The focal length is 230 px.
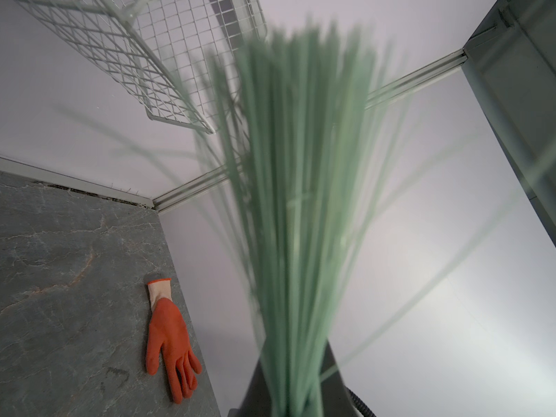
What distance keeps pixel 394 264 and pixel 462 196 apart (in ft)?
0.783

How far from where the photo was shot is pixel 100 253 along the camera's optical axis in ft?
1.402

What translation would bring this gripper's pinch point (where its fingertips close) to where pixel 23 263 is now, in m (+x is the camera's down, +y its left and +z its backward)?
(0.015, 0.326, -0.221)

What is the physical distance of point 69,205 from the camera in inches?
15.98

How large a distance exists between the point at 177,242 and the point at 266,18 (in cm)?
56.0

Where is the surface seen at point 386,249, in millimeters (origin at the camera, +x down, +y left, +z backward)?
(97, -276, -583)

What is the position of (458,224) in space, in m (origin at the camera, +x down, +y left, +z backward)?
(0.037, -0.452, -0.563)

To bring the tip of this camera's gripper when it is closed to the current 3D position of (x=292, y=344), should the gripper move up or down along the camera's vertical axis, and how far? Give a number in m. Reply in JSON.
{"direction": "up", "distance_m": 0.018}

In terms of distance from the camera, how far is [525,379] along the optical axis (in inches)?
19.67

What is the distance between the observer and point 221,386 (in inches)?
23.77

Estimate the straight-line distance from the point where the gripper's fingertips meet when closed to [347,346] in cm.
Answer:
56.7

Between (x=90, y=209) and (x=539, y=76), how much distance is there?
85.45 inches

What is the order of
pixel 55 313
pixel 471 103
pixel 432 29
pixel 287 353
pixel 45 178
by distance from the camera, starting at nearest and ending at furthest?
pixel 287 353 < pixel 55 313 < pixel 45 178 < pixel 432 29 < pixel 471 103

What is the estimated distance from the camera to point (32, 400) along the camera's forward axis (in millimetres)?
271

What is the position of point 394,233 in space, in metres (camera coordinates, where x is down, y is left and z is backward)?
(0.060, -0.300, -0.584)

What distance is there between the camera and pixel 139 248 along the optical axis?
523 millimetres

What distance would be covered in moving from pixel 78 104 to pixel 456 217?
777mm

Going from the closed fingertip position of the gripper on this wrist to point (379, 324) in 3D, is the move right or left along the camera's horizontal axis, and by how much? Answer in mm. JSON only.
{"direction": "right", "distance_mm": 247}

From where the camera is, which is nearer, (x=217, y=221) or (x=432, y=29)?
(x=432, y=29)

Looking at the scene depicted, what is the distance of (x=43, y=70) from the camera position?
285 mm

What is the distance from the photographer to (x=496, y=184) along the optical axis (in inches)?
22.07

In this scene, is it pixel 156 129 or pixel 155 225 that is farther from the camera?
pixel 155 225

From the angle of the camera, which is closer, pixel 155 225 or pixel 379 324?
pixel 379 324

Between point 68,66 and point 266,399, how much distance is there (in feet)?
1.302

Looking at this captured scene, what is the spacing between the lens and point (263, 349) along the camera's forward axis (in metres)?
0.064

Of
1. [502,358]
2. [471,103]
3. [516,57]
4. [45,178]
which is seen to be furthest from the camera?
[516,57]

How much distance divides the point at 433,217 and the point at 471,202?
0.099 meters
